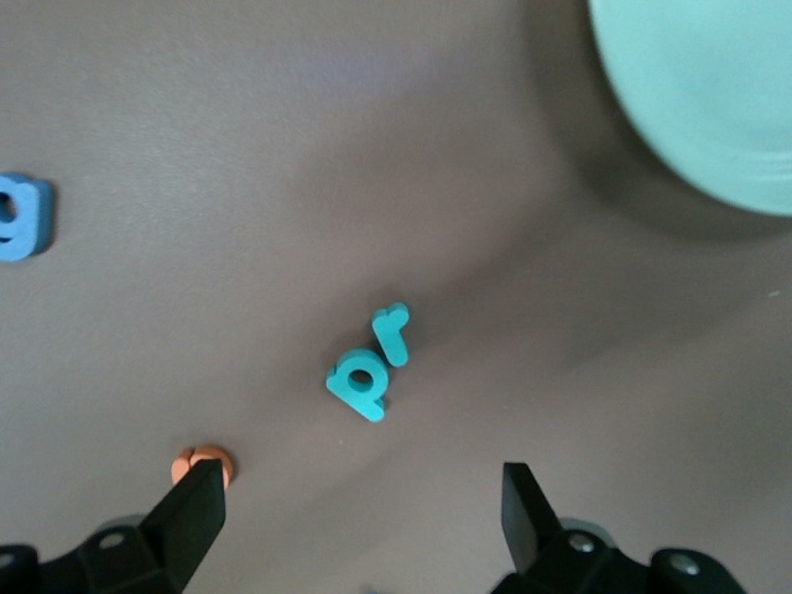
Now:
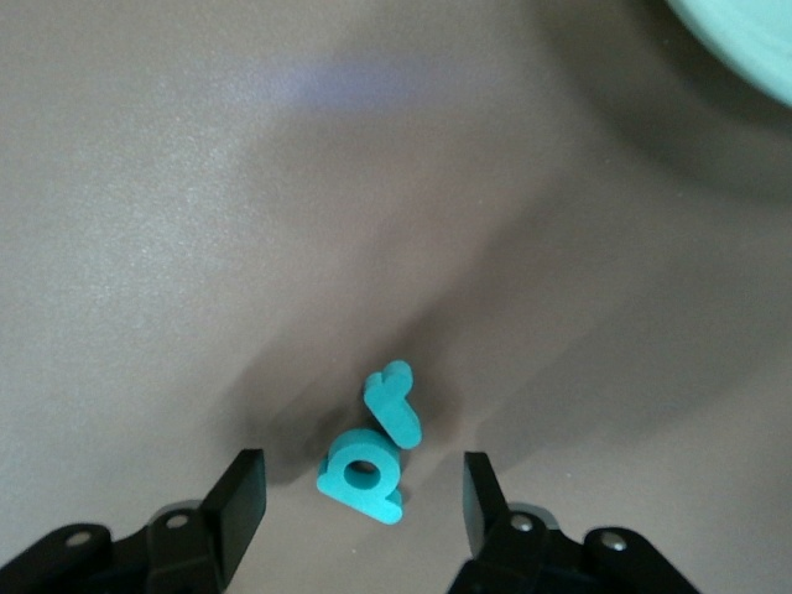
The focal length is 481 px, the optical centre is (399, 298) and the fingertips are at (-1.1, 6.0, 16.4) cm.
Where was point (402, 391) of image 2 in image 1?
[399, 324]
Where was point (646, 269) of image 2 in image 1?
[585, 266]
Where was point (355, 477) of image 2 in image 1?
[355, 382]
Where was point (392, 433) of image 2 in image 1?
[387, 353]
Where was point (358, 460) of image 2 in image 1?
[359, 369]
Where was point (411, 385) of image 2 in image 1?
[406, 321]
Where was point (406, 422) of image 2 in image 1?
[399, 347]
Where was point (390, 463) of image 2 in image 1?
[382, 375]
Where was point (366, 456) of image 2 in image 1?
[366, 367]
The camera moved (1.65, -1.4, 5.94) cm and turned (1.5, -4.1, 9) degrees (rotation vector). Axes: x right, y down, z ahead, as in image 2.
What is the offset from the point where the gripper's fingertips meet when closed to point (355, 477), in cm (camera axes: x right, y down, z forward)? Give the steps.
Match in image 1: (355, 382)
Lens distortion: small
With the camera's turn undone = (355, 382) rotated by (-1.5, 4.1, -9) degrees = (404, 398)
Disparity in y = 398 - 477 = -79 px
Pixels from centre = 398 - 298 = 100 px
Depth = (focal length · move down - pixels from centre · move ahead) / disparity = (481 · (-1.4) - 100 · 5.94) / (-79) = (-673.4 - 594) / (-79) = -1267.4 / (-79) = 16.0 cm
Right of the camera = (x - centre x) · depth / focal length = (355 - 399) · 16.0 / 481 = -1.5 cm
Down from the camera = (y - centre y) · depth / focal length = (477 - 298) · 16.0 / 481 = 6.0 cm
Offset = (right, down, depth) - fingertips = (-1.5, 6.0, 16.0) - (-1.1, 6.0, 16.4) = (-0.4, 0.0, -0.4) cm
Would the fingertips close on that exact spot? yes
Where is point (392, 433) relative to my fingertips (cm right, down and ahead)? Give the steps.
Match in image 1: (387, 353)
Lens distortion: small
With the camera's turn undone = (387, 353) rotated by (-1.5, 4.1, -9) degrees = (431, 364)
Disparity in y = 364 - 433 = -69 px
Pixels from centre = 364 - 298 = 66 px
Depth = (focal length · move down - pixels from centre · move ahead) / disparity = (481 · (-1.4) - 66 · 5.94) / (-69) = (-673.4 - 392.04) / (-69) = -1065.44 / (-69) = 15.4 cm
Right of the camera = (x - centre x) · depth / focal length = (392 - 399) · 15.4 / 481 = -0.2 cm
Down from the camera = (y - centre y) · depth / focal length = (433 - 298) · 15.4 / 481 = 4.3 cm
Offset = (right, down, depth) - fingertips = (-0.2, 4.3, 15.4) - (-1.1, 6.0, 16.4) = (0.9, -1.7, -1.0) cm
Would the fingertips close on that exact spot? maybe
